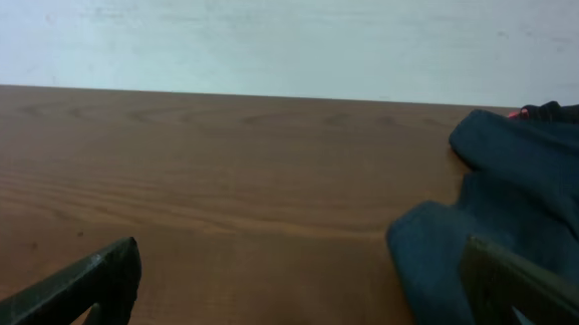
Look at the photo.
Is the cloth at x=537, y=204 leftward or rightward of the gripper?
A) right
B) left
A
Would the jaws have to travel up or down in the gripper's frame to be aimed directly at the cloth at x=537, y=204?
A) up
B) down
B
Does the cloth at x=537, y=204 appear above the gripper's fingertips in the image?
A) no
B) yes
B
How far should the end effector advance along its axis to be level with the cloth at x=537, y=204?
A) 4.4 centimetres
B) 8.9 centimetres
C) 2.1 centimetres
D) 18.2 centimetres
D
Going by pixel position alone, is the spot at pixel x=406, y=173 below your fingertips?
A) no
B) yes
A
